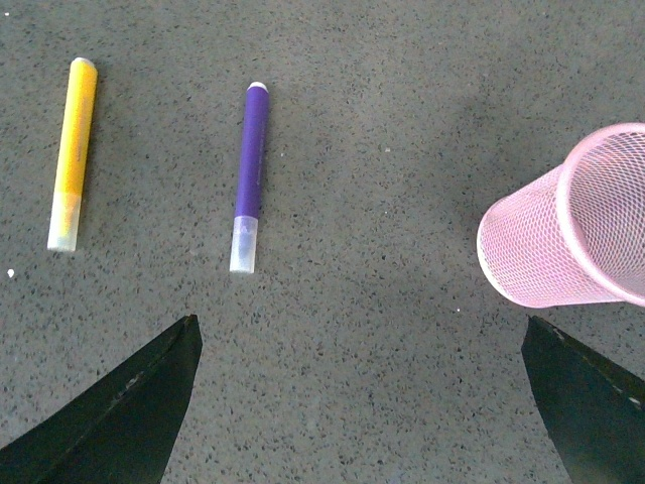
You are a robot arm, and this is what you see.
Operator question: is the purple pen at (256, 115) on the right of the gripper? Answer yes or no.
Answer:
no
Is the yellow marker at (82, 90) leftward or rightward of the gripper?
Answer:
left
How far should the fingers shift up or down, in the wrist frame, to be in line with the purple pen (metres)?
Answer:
0.01 up
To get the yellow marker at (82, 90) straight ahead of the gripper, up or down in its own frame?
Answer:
up
